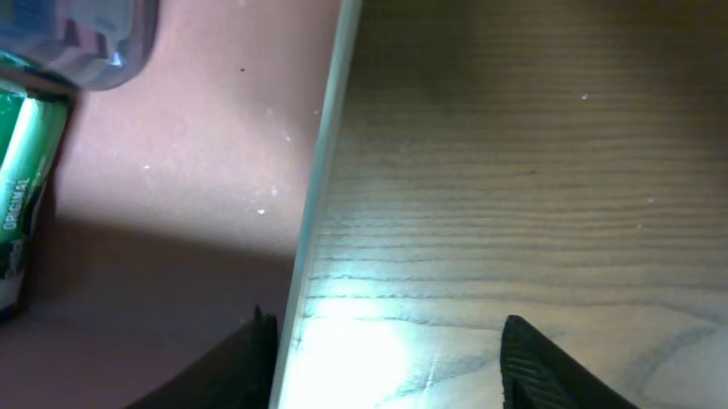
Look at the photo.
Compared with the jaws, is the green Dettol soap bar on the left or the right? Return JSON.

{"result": "left"}

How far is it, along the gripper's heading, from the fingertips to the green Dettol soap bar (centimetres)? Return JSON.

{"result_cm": 6.8}

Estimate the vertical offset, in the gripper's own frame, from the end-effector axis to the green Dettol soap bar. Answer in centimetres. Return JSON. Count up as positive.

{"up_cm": 4.2}

